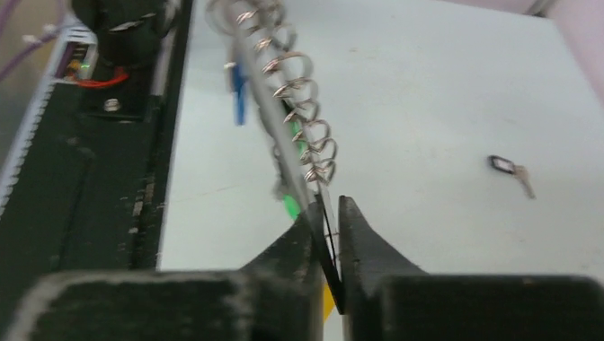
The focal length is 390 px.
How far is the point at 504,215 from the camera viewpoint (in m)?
0.486

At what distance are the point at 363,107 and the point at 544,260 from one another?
307 mm

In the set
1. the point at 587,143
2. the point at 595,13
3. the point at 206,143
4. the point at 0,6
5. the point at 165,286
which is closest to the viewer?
the point at 165,286

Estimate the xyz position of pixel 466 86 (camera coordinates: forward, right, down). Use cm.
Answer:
(60.0, 26.7, -13.6)

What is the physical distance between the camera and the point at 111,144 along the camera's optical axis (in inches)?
17.31

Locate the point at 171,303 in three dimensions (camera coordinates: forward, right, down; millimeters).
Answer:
(34, -11, 11)

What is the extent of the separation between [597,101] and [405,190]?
1.502ft

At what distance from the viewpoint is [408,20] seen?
66.3 centimetres

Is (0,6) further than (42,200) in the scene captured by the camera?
Yes

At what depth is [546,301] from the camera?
0.104ft

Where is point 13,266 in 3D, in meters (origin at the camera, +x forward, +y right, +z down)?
(0.363, -0.253, 0.085)

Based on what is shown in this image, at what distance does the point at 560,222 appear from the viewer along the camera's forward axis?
1.624 ft

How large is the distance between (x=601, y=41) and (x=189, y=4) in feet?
2.366

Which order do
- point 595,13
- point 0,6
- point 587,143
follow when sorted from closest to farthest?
1. point 0,6
2. point 587,143
3. point 595,13

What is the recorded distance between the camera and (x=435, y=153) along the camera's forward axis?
1.700 ft

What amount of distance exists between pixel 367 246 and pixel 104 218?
0.373m

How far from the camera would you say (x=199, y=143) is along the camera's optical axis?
46.6cm

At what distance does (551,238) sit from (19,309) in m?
0.580

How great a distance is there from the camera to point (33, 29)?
0.506 meters

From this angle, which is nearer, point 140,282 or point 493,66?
point 140,282

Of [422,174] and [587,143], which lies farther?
[587,143]

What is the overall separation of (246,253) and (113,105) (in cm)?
23.2

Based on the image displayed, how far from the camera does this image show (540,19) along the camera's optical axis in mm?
750
